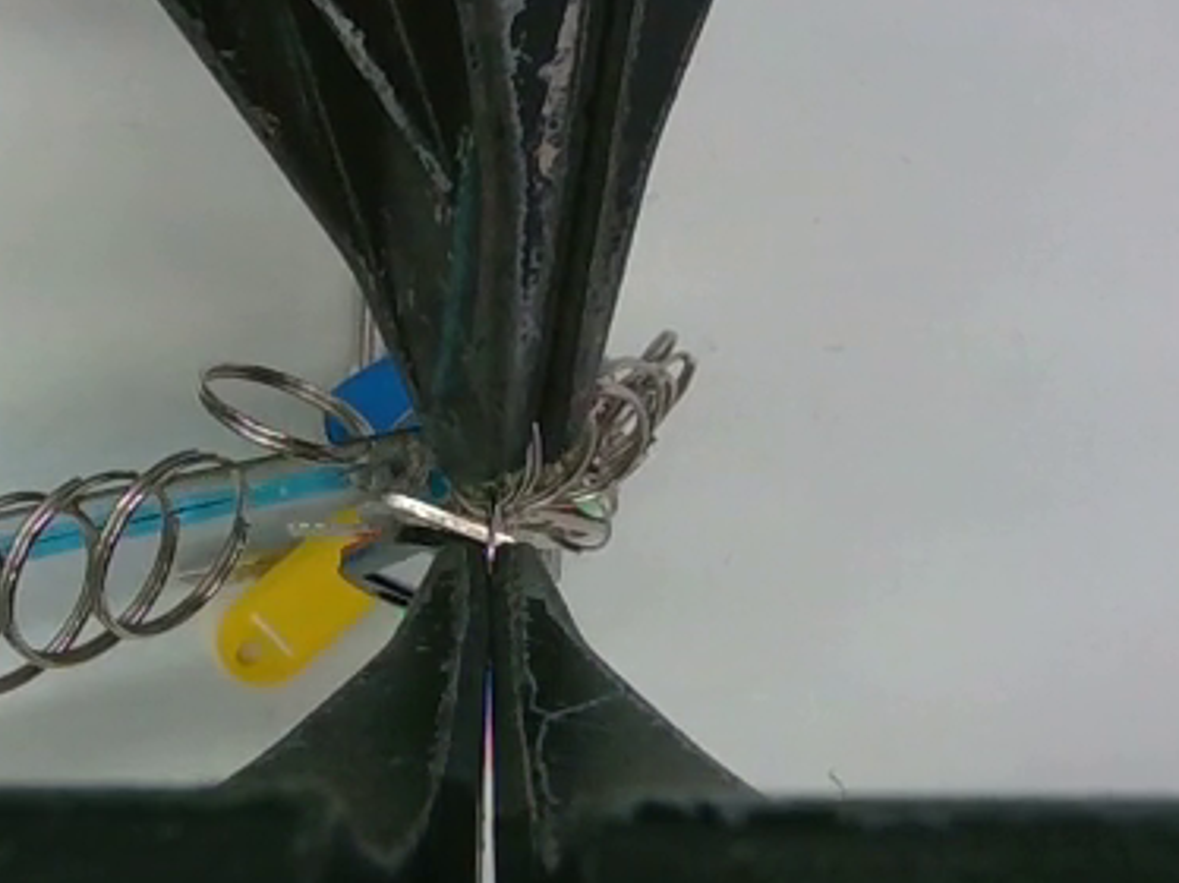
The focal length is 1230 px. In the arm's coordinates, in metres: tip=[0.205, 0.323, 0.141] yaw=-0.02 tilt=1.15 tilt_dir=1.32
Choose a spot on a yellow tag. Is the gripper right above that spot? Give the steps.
Yellow tag: at (301, 610)
Going straight down, the gripper lands at: (233, 615)
Error right in the picture ~ 0.011 m
Error up in the picture ~ 0.001 m
Picture right, in the arm's axes = (cos(yaw), sin(yaw)) = (cos(-0.02), sin(-0.02)) = (1.000, -0.020)
Picture up, in the arm's axes = (-sin(yaw), cos(yaw)) = (0.020, 1.000)
Move = error right * picture right + error up * picture up = 0.011 * (1.000, -0.020) + 0.001 * (0.020, 1.000) = (0.011, 0.001) m
Target = tip + move = (0.205, 0.323) + (0.011, 0.001) = (0.216, 0.324) m
Distance to move = sqrt(0.011**2 + 0.001**2) = 0.011 m
Lined up (within 0.02 m)? 0.011 < 0.02, so yes
